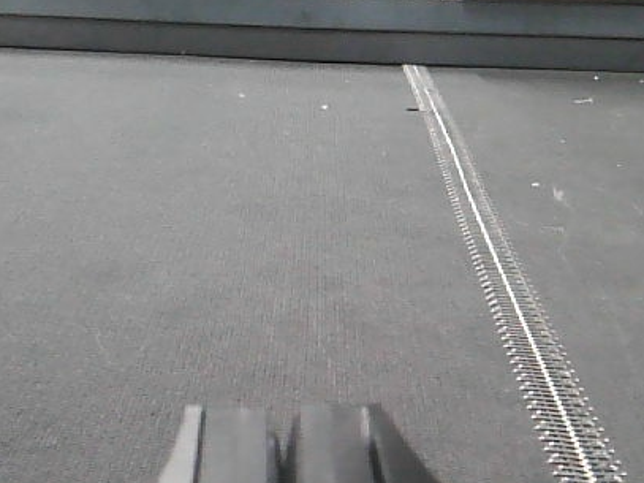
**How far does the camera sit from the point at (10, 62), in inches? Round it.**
35 in.

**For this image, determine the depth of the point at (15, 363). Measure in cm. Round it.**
36 cm.

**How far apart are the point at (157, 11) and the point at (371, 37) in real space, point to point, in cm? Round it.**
26 cm.

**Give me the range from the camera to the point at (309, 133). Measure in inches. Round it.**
28 in.

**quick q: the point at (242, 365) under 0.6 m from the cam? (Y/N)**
Y.

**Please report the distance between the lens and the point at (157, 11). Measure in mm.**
953 mm.

